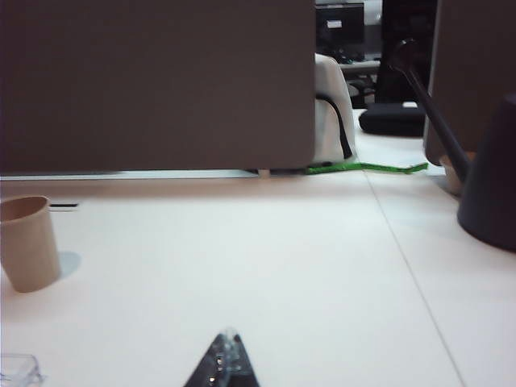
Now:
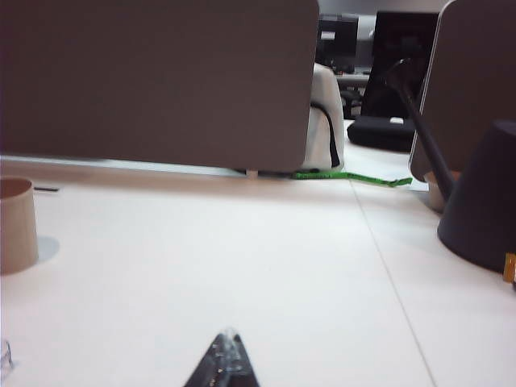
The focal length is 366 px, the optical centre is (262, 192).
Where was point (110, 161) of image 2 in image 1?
[125, 173]
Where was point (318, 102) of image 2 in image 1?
[324, 94]
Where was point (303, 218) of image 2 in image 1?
[317, 213]
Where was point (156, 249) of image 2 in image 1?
[172, 256]
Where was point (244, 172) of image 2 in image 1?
[256, 172]
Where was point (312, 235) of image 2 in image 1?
[327, 229]
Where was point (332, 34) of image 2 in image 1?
[338, 22]
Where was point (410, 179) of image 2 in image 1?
[426, 164]
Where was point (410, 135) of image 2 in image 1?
[422, 118]
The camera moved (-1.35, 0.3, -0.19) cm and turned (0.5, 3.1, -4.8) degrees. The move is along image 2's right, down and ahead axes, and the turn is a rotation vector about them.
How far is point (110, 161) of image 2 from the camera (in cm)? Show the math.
Match in image 1: (125, 173)
Lens distortion: small
With the camera's turn undone = (125, 173) rotated by (-0.5, -3.1, 4.8) degrees = (104, 163)
Disparity in x = 104 − 110 = -6 px, too small to triangulate
Depth ≈ 78.0 cm
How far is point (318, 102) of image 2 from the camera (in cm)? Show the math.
Match in image 1: (324, 94)
Lens distortion: small
With the camera's turn undone = (324, 94) rotated by (-0.5, -3.1, 4.8) degrees = (311, 103)
Disparity in x = 311 − 318 = -7 px, too small to triangulate
Depth ≈ 73.2 cm
